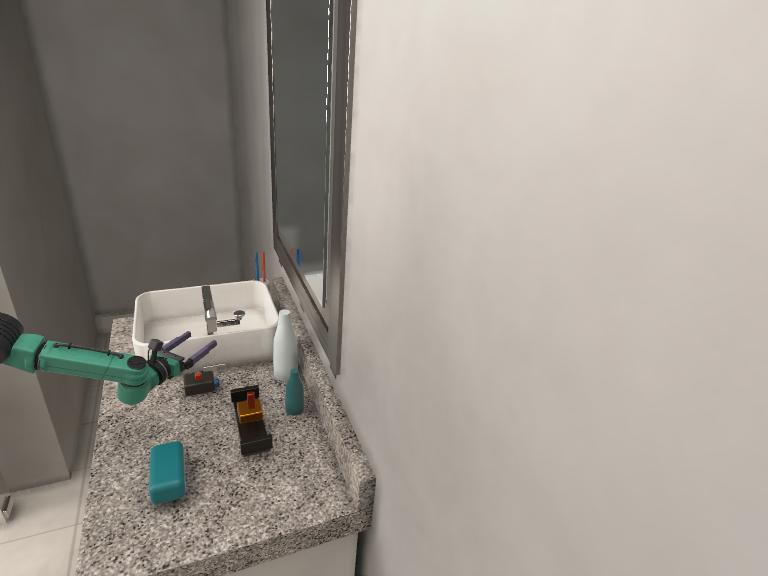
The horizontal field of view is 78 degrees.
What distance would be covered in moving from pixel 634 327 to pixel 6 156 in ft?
7.300

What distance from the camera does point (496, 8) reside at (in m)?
0.513

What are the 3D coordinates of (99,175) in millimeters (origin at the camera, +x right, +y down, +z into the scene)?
(-1604, -634, 2688)

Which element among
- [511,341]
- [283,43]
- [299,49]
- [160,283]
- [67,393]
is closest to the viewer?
[511,341]

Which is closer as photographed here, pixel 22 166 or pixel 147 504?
pixel 147 504

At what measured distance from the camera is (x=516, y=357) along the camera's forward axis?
55.0 centimetres

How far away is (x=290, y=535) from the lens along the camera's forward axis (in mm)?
1062

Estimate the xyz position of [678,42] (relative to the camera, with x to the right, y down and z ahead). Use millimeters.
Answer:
(208, -173, 336)

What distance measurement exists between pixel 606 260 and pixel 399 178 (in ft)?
1.435

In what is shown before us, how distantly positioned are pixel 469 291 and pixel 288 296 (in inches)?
48.71

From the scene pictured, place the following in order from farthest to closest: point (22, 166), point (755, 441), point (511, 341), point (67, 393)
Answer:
1. point (67, 393)
2. point (22, 166)
3. point (511, 341)
4. point (755, 441)

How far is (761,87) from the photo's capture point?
0.959 ft

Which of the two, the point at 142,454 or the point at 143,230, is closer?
the point at 142,454

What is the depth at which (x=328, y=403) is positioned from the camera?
128.5 centimetres

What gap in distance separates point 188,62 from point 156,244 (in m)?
1.091

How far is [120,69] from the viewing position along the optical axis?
2498 mm

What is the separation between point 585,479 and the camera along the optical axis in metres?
0.470

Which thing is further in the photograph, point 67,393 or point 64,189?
point 64,189

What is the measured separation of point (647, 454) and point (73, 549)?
86.75 inches

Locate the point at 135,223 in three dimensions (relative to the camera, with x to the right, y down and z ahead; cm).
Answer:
(-150.0, -38.9, 287.8)

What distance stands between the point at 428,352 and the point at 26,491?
219.2cm

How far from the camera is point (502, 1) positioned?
1.649ft

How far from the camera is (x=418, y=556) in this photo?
90.1 cm
